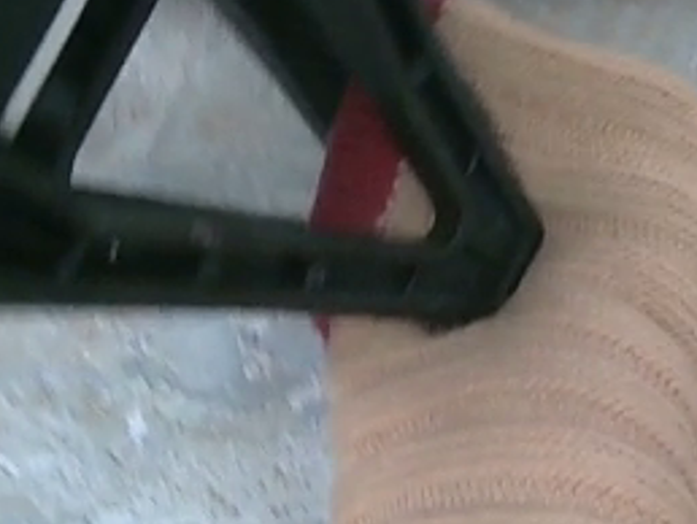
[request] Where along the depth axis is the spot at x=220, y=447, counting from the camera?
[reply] 169 millimeters from the camera.
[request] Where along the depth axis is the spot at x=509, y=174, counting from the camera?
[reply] 132 millimeters from the camera.
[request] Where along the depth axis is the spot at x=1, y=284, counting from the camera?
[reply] 91 millimeters from the camera.
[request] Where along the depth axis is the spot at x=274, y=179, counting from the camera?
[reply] 193 millimeters from the camera.
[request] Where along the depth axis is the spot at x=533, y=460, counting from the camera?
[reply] 122 millimeters from the camera.
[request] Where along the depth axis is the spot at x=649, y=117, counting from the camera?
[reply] 141 millimeters from the camera.
